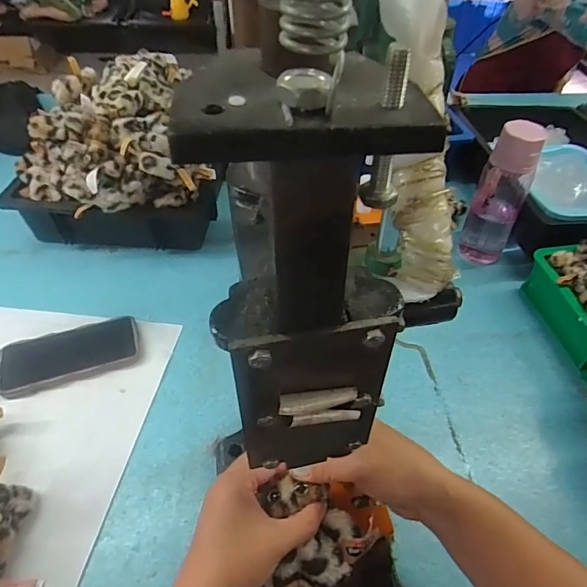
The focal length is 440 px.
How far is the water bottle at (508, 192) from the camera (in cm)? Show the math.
Edges: (527, 120), (475, 263)
Real span ≈ 24.5 cm
Span in pixels = sqrt((527 - 475)^2 + (263 - 120)^2) = 152 px
Distance = focal length * real span / span in pixels = 440 * 24.5 / 152 = 70.9 cm
